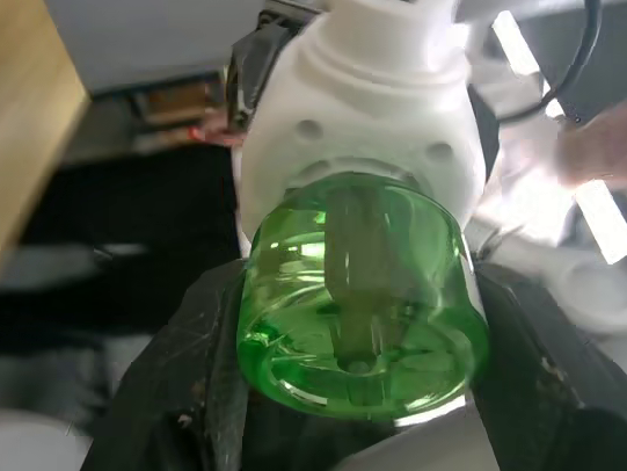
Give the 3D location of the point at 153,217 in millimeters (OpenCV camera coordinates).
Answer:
(-309, -35, 880)

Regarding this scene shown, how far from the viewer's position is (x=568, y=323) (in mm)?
69

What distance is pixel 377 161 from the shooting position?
9.3cm

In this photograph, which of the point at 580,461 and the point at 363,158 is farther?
the point at 363,158

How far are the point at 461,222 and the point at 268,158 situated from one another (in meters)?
0.042

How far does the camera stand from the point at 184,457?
0.061 metres

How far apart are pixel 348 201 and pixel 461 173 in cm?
2.7

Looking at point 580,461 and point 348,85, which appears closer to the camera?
point 580,461

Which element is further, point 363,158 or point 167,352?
point 363,158

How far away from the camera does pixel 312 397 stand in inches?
3.07

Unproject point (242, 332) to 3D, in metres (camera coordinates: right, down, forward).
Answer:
(-0.011, 0.015, 0.071)

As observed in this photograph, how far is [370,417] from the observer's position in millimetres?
81

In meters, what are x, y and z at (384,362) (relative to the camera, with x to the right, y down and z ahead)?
(0.011, 0.020, 0.072)

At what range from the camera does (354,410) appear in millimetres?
79

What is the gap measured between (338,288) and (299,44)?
0.175 ft

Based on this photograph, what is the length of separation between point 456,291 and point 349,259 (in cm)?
1.7

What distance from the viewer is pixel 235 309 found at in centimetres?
7.6

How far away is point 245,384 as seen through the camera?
0.082 metres

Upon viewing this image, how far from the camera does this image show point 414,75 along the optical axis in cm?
8.5
